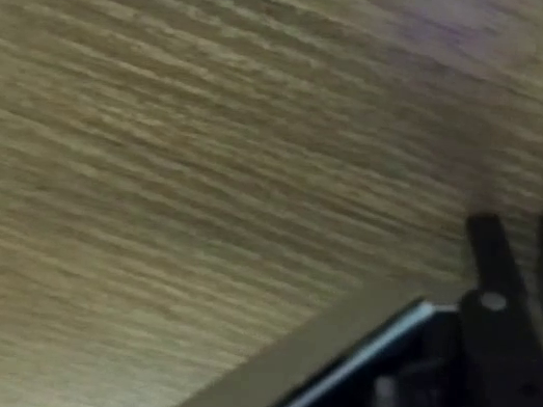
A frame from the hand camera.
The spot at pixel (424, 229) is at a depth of 17 cm.
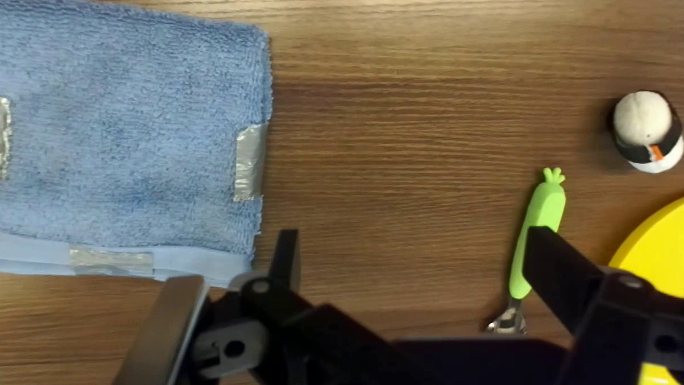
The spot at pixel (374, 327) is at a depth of 32 cm.
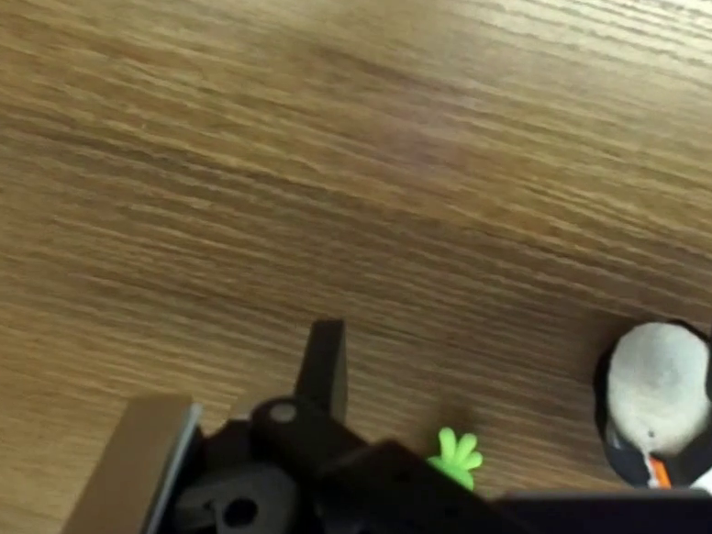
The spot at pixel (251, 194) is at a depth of 20 cm.
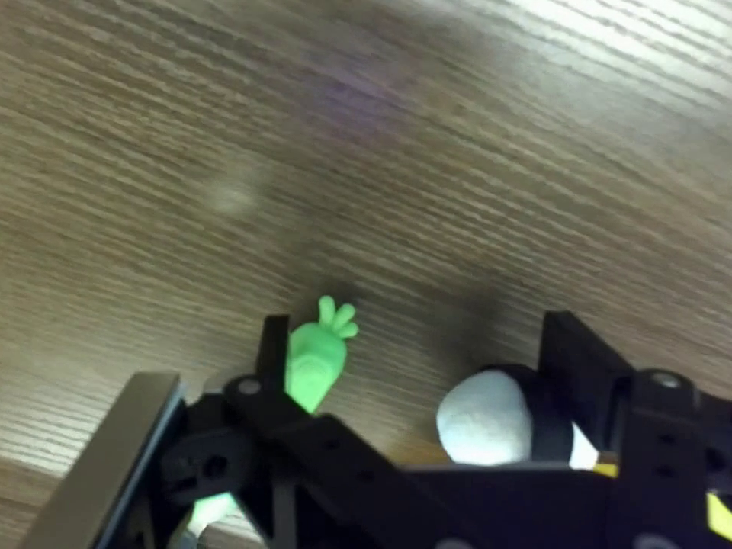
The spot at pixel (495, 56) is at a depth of 16 cm.
